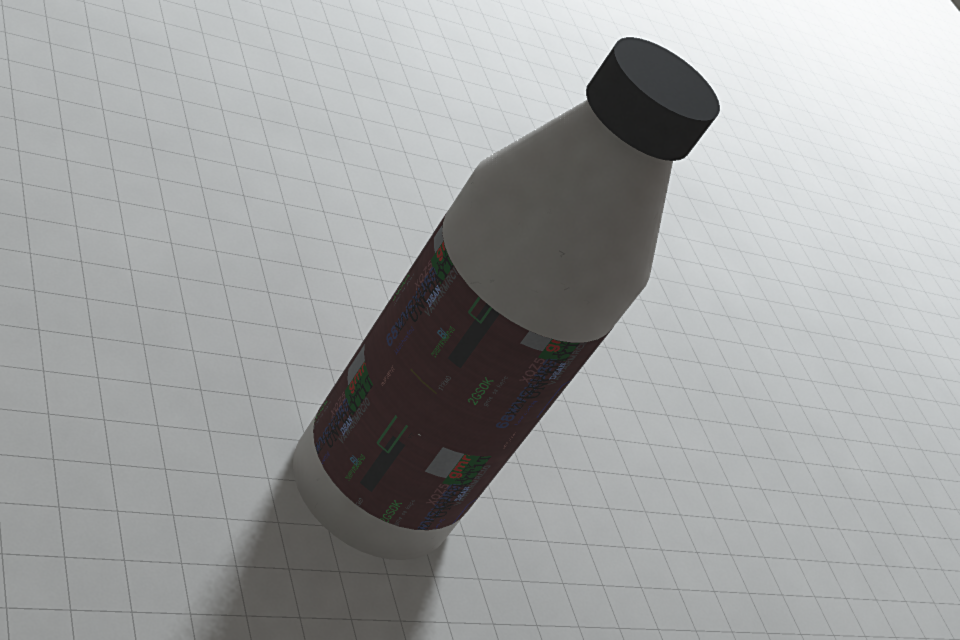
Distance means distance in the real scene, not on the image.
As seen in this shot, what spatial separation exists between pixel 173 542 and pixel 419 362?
0.082m

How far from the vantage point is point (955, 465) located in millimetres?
620

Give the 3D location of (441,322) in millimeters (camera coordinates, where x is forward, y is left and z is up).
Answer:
(371, 10, -1)

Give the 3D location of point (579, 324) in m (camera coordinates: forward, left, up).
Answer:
(0.363, -0.025, -0.001)

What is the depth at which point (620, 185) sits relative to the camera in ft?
1.138

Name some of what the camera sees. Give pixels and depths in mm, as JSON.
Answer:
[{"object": "bottle", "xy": [502, 308], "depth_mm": 360}]

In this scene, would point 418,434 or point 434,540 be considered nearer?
point 418,434

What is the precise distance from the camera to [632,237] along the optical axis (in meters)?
0.355

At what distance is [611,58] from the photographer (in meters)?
0.341

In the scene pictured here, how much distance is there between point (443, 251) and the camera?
1.213ft

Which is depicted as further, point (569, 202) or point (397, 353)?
point (397, 353)

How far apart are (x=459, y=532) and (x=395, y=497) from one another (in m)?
0.046

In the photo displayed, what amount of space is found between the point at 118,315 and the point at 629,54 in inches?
7.16

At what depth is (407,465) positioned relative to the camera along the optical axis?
0.395 meters

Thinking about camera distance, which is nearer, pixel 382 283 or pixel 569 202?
pixel 569 202

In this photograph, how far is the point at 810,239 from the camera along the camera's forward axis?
2.306ft

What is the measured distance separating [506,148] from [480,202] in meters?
0.018

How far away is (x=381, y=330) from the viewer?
1.289 feet
